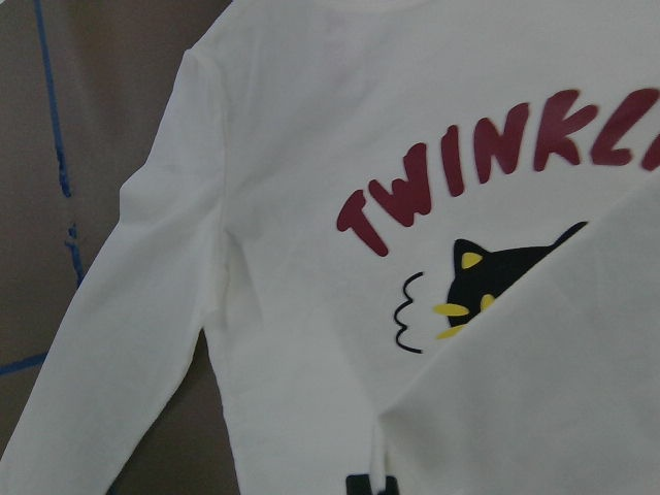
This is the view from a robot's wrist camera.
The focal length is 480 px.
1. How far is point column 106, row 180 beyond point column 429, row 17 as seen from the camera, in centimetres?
12.5
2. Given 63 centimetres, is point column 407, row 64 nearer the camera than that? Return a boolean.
true
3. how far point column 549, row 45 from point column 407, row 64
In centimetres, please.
8.8
